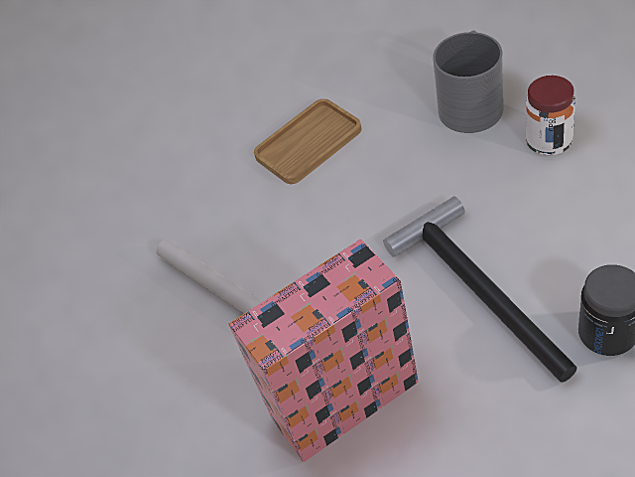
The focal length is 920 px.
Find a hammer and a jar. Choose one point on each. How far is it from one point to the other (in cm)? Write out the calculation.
Hammer: pixel (478, 282), depth ≈ 110.2 cm
Jar: pixel (550, 115), depth ≈ 117.6 cm
Difference across the image ≈ 23.3 cm
Depth difference = 117.6 - 110.2 = 7.4 cm
Straight-line distance = √(difference across the image² + depth difference²) = √(23.3² + 7.4²) = 24.4 cm
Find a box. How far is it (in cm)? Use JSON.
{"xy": [329, 348], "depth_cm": 90.8}
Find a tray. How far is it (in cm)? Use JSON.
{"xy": [307, 140], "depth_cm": 132.9}
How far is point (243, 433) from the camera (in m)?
1.06
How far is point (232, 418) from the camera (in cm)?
107.4
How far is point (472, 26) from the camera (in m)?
1.42
